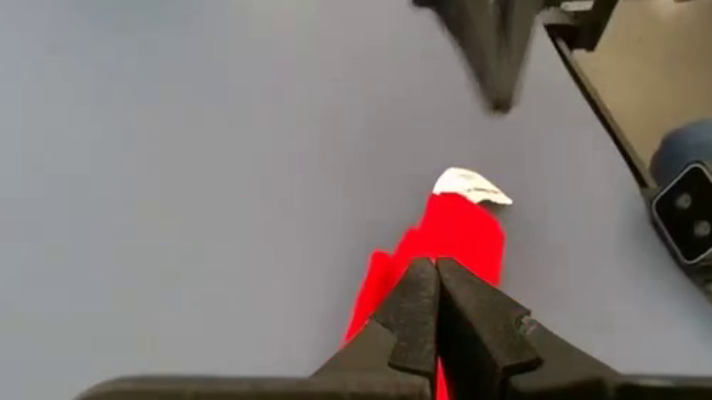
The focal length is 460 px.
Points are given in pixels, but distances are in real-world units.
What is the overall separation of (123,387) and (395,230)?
23.3 centimetres

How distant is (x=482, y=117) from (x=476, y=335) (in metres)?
0.272

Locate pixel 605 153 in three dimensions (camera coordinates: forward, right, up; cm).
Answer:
(30.3, 17.0, 3.2)

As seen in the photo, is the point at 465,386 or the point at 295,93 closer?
the point at 465,386

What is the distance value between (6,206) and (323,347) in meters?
0.200

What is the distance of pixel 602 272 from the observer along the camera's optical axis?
0.249 m

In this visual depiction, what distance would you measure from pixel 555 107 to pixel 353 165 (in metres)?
0.156

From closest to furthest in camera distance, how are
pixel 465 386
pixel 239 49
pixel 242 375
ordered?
pixel 465 386
pixel 242 375
pixel 239 49

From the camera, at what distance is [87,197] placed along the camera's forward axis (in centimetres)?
27.9

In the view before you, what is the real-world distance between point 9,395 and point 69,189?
0.116 m

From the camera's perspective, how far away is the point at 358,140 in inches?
12.09

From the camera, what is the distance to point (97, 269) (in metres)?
0.252

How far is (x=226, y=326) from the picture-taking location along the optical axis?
0.233 m

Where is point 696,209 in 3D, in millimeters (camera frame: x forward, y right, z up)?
(226, 177, -5)

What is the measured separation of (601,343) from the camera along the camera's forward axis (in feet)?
0.738

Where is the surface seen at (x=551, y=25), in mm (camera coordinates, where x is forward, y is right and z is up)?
(384, 167, 149)

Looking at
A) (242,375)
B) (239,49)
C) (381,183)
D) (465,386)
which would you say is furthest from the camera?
(239,49)

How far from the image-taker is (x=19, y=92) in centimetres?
33.1

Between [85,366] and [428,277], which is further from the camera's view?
[85,366]

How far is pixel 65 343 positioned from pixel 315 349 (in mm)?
118

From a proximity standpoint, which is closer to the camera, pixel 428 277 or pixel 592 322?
pixel 428 277

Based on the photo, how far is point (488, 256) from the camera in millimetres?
217

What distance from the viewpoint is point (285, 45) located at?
366 millimetres
